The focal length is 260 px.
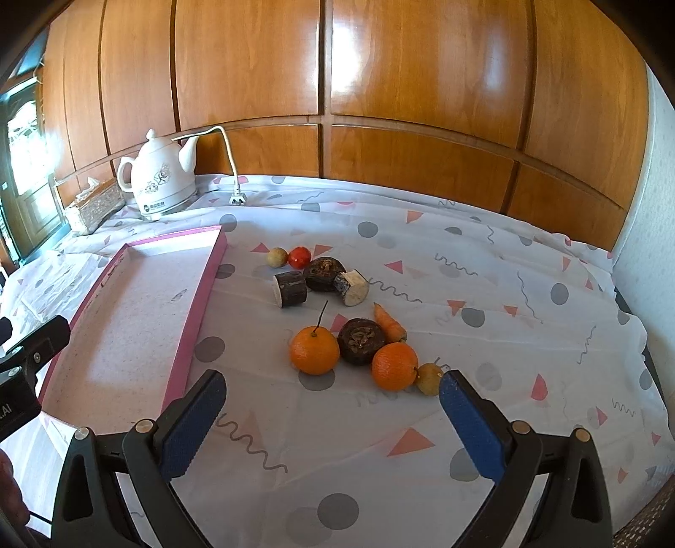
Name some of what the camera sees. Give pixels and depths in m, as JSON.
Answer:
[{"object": "red tomato", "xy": [300, 257], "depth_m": 0.305}, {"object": "carrot", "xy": [390, 327], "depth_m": 0.233}]

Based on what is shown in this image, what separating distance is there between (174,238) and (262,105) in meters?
0.324

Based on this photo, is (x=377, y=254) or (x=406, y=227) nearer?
(x=377, y=254)

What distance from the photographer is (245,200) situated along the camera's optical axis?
44.6 cm

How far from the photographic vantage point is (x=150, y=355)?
0.206 meters

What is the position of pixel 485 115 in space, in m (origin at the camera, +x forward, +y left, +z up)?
(0.323, -0.277, 0.322)

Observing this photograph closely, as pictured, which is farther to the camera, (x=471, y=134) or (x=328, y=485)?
(x=471, y=134)

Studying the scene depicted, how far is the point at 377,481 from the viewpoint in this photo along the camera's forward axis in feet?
0.470

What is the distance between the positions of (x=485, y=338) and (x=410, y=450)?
0.497 ft

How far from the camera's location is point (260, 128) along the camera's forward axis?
0.445 m

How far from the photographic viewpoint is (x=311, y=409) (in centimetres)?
18.7

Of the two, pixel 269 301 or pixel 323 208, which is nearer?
pixel 269 301

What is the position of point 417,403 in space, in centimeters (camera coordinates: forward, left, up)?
(19.2, -7.1, -9.0)

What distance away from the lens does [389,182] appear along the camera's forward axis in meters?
0.470

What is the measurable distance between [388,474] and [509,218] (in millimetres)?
512

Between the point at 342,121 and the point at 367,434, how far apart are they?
49.7 centimetres

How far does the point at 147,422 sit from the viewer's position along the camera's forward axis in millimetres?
62

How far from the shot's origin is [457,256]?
347 mm
